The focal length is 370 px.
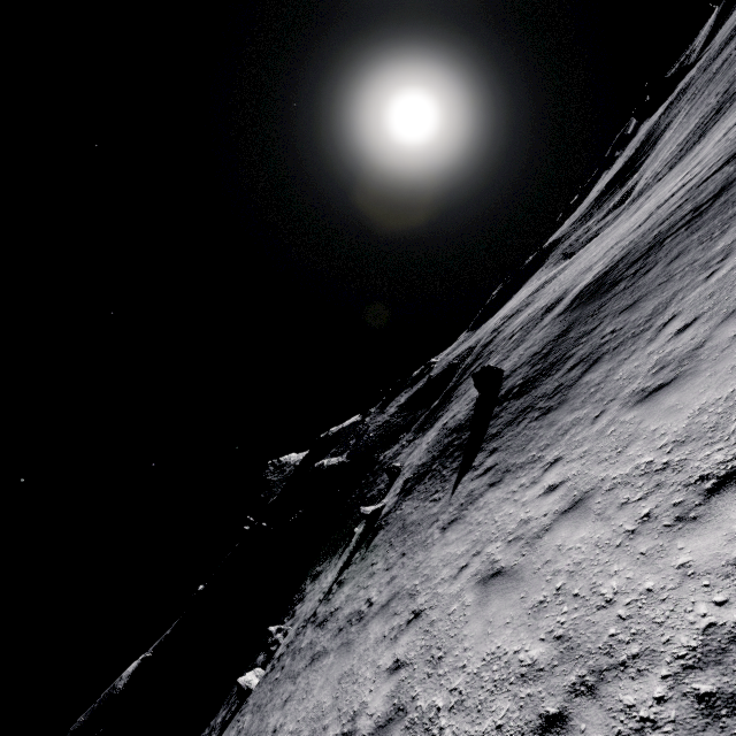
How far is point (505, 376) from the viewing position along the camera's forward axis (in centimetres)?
1748

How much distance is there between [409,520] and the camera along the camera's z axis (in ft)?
44.9

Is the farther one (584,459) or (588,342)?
(588,342)

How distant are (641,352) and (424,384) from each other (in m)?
38.3

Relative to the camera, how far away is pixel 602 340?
1082cm

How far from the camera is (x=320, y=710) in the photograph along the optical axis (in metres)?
7.57

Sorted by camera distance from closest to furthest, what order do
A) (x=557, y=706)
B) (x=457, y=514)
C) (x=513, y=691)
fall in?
(x=557, y=706) < (x=513, y=691) < (x=457, y=514)

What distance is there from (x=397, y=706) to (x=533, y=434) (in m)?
6.93

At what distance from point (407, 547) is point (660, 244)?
1322cm

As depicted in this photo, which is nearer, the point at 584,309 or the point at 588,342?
the point at 588,342

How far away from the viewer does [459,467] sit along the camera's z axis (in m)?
13.5

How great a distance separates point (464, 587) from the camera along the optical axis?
21.2 feet

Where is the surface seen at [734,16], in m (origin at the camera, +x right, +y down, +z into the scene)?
(50.39, -48.33, 50.62)

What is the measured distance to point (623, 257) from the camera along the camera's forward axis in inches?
610

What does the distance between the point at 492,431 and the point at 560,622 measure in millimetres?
9667

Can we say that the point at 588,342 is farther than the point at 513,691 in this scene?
Yes

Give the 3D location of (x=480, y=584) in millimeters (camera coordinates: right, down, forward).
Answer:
(1841, 3560, 6043)

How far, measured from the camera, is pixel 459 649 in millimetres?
5094

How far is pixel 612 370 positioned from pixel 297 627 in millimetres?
18974

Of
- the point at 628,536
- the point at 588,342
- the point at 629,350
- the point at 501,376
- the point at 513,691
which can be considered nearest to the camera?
the point at 513,691

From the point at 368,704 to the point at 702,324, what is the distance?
8.73 m

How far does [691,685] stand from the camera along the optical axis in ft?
8.21

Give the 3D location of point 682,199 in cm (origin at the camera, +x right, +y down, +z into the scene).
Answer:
(1301, -697, 1523)
